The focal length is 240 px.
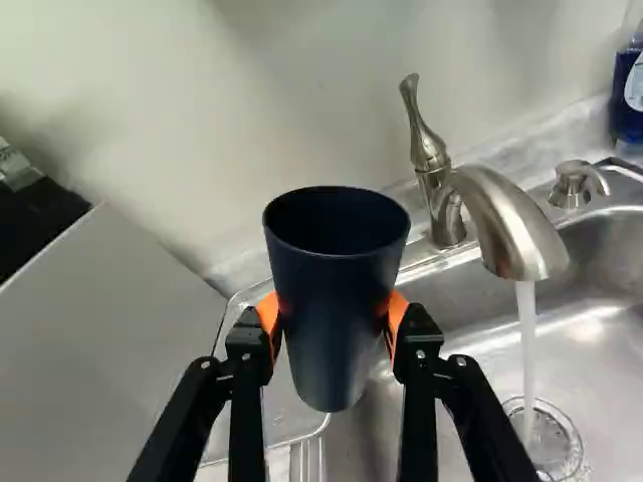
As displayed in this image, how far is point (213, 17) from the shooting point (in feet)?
0.990

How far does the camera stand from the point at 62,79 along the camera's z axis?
1.065ft

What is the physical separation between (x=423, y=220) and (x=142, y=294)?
20.22 inches

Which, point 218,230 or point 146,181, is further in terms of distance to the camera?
point 218,230

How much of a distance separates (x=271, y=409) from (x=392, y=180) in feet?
1.440

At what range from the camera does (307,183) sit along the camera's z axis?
456mm

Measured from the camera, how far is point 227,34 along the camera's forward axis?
31.4 centimetres

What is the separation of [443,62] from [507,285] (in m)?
0.378

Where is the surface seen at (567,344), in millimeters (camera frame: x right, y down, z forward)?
(432, 172, 430)

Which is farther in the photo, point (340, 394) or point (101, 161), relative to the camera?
point (101, 161)

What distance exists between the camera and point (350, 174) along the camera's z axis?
1.477 ft

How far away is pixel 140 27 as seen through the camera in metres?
0.300

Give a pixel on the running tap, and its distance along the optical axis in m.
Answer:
[513,235], 0.169 m

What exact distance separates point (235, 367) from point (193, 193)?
0.429 m

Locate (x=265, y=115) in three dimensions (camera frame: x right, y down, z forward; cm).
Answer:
(-10.3, -21.4, 38.0)

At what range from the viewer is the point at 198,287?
48.7 cm

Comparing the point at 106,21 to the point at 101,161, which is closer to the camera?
the point at 106,21

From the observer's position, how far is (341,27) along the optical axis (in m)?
0.319
